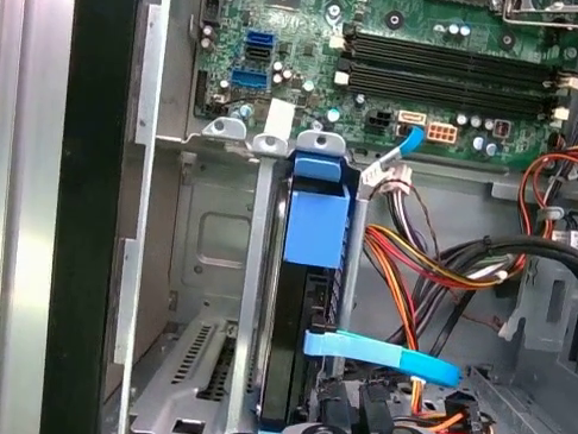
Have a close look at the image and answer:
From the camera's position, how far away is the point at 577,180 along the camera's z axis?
0.925 feet

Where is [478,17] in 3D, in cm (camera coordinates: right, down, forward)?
(12.5, -13.2, 30.6)

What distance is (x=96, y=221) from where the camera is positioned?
15.7 cm

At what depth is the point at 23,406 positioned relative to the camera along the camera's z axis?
348 millimetres

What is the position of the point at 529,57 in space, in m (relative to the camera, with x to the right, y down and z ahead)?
(0.162, -0.107, 0.309)

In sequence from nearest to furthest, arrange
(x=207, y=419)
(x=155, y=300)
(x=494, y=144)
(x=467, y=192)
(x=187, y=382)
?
(x=207, y=419)
(x=187, y=382)
(x=155, y=300)
(x=494, y=144)
(x=467, y=192)

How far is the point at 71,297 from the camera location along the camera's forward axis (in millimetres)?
159

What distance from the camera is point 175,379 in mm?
231

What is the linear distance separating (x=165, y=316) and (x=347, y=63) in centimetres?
20.1

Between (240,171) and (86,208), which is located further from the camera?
(240,171)

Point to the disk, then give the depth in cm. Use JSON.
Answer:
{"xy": [318, 220], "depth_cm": 17.4}

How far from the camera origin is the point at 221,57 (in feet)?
1.01

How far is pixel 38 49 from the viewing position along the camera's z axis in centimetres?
32.9

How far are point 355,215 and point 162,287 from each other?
6.50 inches

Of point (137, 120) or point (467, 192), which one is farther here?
point (467, 192)

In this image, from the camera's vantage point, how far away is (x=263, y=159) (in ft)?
0.57

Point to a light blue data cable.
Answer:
[384,358]

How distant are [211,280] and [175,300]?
2.9cm

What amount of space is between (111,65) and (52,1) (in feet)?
0.73
